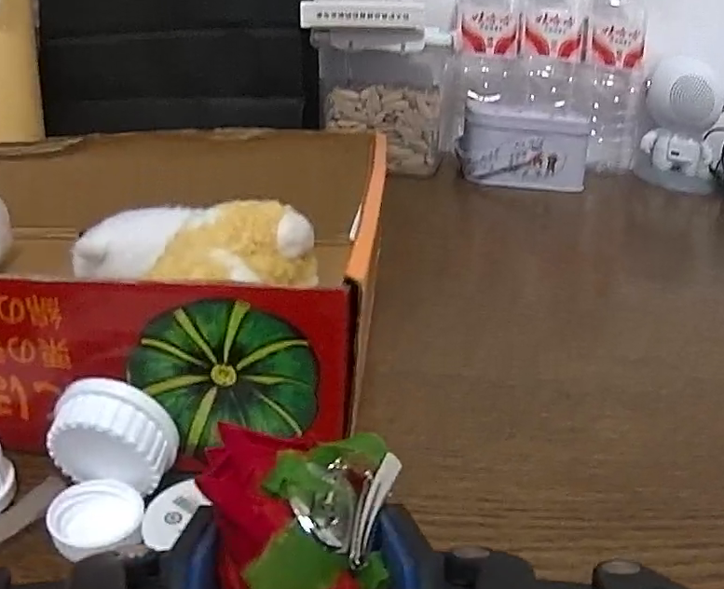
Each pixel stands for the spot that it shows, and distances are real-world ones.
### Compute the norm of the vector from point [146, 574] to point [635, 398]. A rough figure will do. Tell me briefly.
They're about 238mm apart.

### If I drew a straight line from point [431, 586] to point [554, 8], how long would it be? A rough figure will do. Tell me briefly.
Looks like 631mm.

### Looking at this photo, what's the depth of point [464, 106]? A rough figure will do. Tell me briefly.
Maybe 624mm.

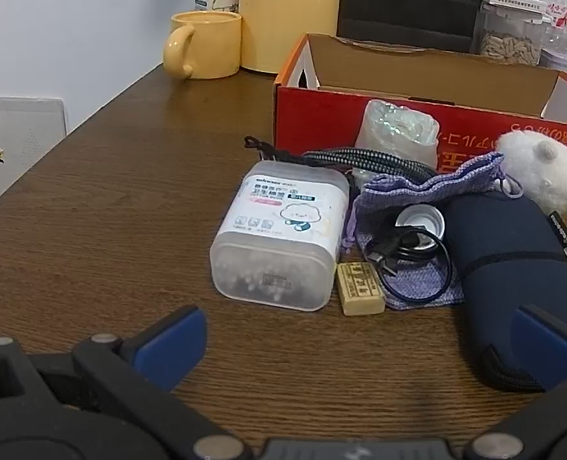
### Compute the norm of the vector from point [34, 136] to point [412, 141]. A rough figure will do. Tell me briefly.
They're about 1019mm apart.

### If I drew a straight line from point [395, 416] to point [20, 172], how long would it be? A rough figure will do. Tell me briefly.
Looks like 1171mm.

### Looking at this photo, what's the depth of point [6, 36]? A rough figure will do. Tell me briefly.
Maybe 904mm.

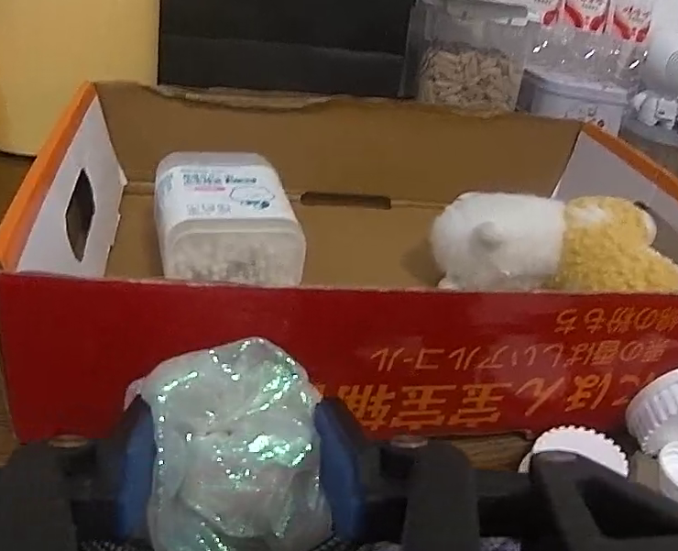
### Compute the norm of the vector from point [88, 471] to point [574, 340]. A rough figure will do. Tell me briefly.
They're about 181mm apart.

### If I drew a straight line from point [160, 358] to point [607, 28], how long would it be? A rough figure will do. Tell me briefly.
Looks like 675mm.

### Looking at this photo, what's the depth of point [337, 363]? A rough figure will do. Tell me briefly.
Maybe 215mm.

